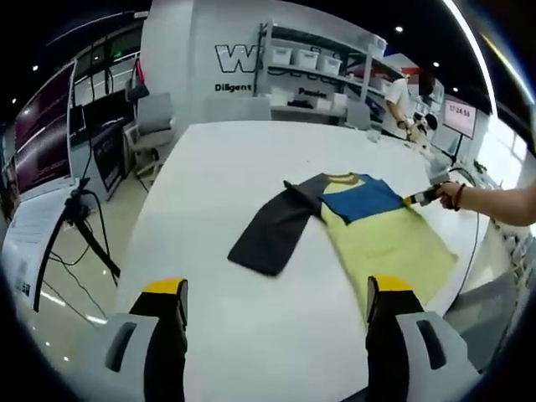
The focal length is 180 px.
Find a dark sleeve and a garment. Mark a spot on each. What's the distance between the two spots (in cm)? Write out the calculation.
Dark sleeve: pixel (265, 247), depth ≈ 28.1 cm
Garment: pixel (397, 94), depth ≈ 114.4 cm
Difference across the image ≈ 162.6 cm
Depth difference = 114.4 - 28.1 = 86.3 cm
Straight-line distance = √(difference across the image² + depth difference²) = √(162.6² + 86.3²) = 184.1 cm
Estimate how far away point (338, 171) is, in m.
0.55
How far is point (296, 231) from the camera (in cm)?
31.8
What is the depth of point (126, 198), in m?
1.46
